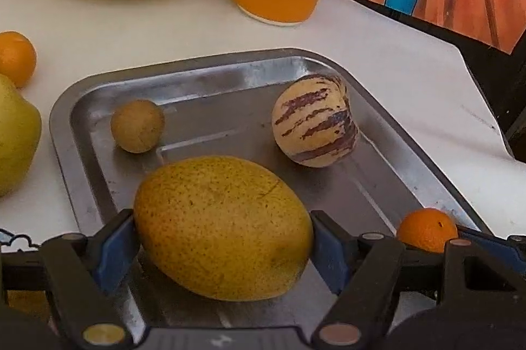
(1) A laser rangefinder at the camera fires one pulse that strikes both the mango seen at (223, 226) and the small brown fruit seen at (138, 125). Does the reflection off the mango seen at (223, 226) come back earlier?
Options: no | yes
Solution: yes
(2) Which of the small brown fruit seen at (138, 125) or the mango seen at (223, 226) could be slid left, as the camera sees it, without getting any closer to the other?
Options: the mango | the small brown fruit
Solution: the small brown fruit
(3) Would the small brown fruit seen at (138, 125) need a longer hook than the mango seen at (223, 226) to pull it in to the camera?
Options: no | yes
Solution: yes
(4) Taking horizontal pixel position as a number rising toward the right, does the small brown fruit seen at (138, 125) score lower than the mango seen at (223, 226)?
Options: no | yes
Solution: yes
